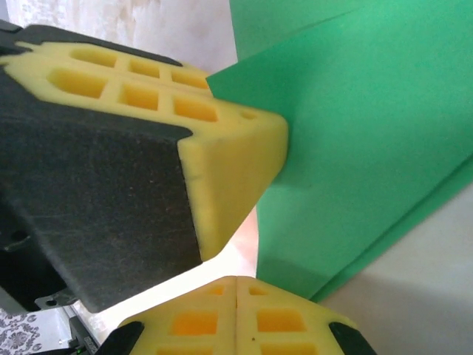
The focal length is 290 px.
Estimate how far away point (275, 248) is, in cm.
9.3
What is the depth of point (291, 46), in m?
0.07
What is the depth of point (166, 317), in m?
0.07
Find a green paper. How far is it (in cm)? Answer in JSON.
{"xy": [368, 85], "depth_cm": 6.5}
